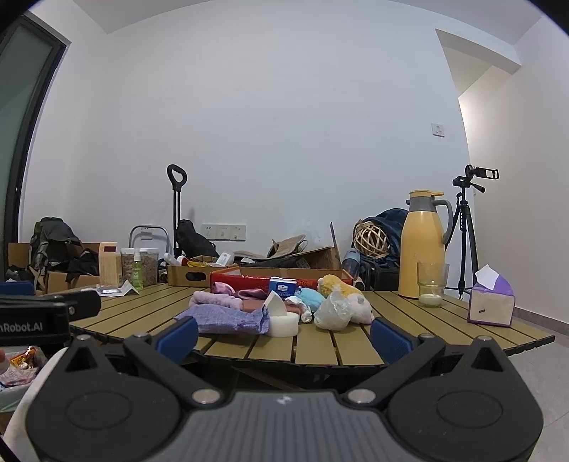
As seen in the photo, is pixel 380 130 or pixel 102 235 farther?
pixel 102 235

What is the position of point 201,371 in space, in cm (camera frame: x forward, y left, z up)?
(31.0, 10.9, -14.8)

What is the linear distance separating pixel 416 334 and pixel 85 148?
2.202 meters

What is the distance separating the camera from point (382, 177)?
1.328 meters

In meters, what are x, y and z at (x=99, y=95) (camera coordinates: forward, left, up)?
(1.400, 1.462, 1.278)

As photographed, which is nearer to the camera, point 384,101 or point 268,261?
point 268,261

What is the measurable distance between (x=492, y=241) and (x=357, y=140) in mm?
1815

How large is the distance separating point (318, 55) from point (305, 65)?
12.2cm

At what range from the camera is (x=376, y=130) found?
1318 millimetres

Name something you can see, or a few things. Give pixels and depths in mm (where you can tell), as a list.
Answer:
- yellow thermos jug [421,245]: 641 mm
- purple cloth [224,318]: 359 mm
- light blue plush [309,296]: 485 mm
- pink fluffy towel [213,299]
- candle [431,284]: 556 mm
- white foam roll [285,324]: 399 mm

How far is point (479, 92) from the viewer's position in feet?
6.349

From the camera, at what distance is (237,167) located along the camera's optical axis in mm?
1382

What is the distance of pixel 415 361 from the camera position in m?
0.070

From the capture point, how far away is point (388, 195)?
4.360 feet

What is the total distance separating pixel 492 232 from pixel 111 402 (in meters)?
2.855

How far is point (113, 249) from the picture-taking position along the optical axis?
2.303 feet

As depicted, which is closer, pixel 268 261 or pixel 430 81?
pixel 268 261

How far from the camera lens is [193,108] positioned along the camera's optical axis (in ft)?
4.523
